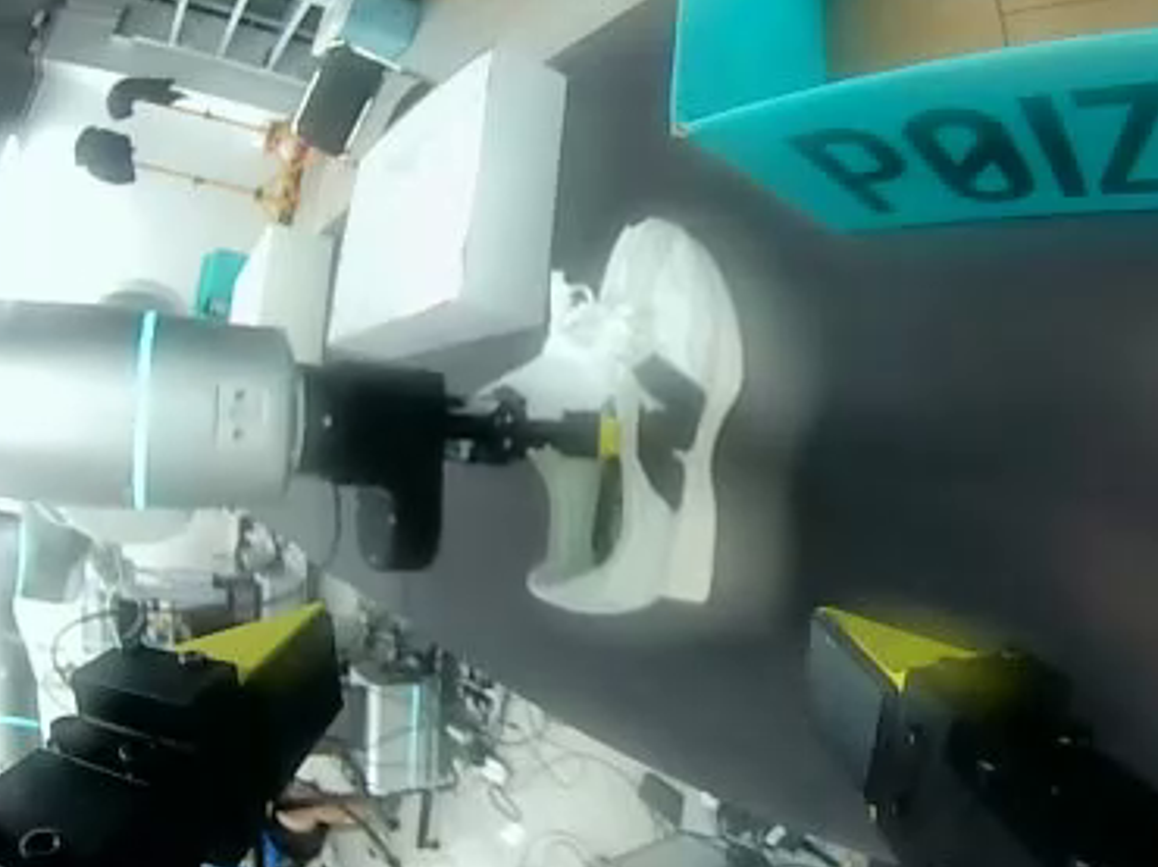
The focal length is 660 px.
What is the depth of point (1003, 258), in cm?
31.7
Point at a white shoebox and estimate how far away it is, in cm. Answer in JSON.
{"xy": [445, 264], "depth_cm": 61.9}
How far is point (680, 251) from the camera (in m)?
0.467
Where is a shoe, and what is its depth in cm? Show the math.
Location: (640, 355)
Edge pixels: (604, 278), (657, 596)
Size in pixels = √((657 − 604)² + (596 − 278)²) = 322 px
Physical size ≈ 23.2 cm
Depth = focal length × physical size / size in pixels = 660 × 23.2 / 322 = 47.6 cm
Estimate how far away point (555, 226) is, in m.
0.660
